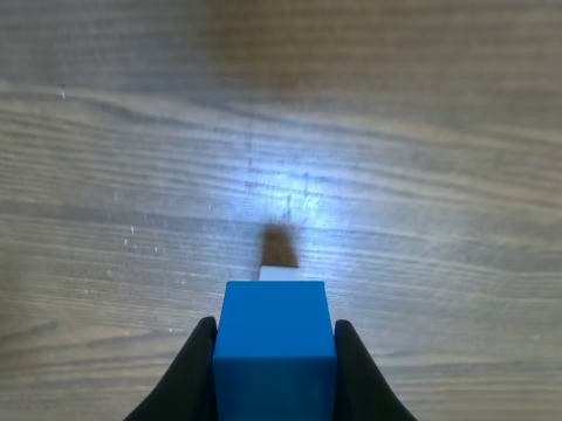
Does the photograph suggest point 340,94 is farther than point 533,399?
No

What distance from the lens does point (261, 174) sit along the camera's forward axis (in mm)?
235

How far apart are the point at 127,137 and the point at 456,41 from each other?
19.5 cm

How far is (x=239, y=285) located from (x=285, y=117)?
14.8 centimetres

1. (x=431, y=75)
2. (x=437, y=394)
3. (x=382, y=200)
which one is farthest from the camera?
(x=437, y=394)

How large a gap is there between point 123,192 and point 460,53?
0.21m

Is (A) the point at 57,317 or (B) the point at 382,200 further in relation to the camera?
(A) the point at 57,317

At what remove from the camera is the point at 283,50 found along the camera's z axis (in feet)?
0.70

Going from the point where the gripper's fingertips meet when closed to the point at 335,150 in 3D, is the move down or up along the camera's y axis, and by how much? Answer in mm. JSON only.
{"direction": "up", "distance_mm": 68}

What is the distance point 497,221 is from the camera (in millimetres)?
243

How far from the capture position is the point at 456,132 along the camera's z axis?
0.23 m

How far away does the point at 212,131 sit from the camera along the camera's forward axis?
8.92 inches

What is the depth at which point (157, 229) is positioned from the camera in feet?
0.81

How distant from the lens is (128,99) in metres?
0.22

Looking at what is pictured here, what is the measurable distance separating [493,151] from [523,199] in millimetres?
39

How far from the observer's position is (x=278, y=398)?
7.9cm

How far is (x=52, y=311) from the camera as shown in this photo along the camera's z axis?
26.9cm

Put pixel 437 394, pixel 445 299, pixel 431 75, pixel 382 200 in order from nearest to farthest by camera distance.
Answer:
1. pixel 431 75
2. pixel 382 200
3. pixel 445 299
4. pixel 437 394

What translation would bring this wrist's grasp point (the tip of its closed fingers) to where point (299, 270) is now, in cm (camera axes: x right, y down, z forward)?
(1.2, 0.8, 15.6)

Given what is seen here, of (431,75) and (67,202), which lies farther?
(67,202)

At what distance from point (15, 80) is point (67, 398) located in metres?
0.24

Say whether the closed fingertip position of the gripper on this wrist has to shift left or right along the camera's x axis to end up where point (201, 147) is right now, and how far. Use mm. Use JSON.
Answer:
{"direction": "left", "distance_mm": 47}

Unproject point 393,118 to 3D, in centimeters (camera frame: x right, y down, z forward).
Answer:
(6.6, -5.3, 22.3)

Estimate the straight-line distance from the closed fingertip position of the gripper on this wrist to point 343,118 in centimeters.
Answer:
15.5

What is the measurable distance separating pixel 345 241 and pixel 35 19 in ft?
0.72

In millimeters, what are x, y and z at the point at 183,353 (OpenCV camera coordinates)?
(-20, 29, 76)

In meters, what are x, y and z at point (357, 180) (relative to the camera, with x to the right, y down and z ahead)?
(0.047, -0.018, 0.235)
